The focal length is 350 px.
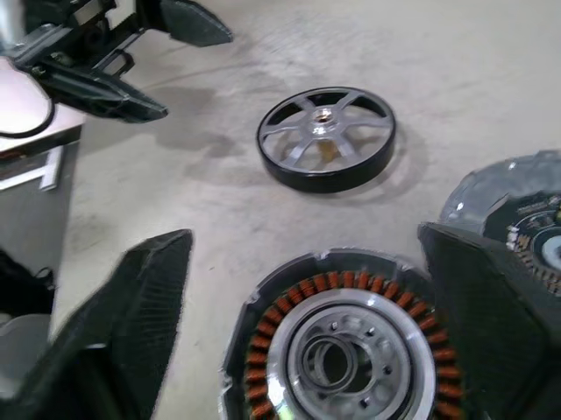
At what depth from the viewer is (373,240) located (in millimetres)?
186

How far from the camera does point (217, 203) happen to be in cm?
22.5

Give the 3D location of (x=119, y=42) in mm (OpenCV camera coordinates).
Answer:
(-108, -115, 234)

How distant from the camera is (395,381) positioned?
12.2cm

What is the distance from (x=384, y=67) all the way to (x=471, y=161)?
121 mm

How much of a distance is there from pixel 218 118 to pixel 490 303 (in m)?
0.251

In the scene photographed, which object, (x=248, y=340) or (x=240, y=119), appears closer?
(x=248, y=340)

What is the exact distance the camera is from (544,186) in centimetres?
15.1

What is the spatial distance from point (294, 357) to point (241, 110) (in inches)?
8.22

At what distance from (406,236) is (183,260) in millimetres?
129

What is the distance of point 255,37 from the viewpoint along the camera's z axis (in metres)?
0.368

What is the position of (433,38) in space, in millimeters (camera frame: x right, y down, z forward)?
(135, -148, 294)

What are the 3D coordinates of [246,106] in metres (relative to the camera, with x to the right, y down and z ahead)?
(-0.025, -0.087, 0.287)

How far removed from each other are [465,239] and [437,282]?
0.057 ft

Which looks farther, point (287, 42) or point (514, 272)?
point (287, 42)

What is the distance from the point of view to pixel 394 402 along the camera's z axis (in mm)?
119

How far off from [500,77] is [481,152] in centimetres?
8.0

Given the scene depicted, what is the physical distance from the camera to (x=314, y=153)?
0.207 meters

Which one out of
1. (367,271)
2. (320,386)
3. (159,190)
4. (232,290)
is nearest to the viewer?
(320,386)

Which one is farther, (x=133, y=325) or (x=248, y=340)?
(x=248, y=340)

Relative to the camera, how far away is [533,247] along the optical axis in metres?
0.139

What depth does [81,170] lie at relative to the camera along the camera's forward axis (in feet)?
0.895

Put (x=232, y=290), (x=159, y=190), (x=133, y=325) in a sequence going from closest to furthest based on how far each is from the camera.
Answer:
(x=133, y=325) → (x=232, y=290) → (x=159, y=190)
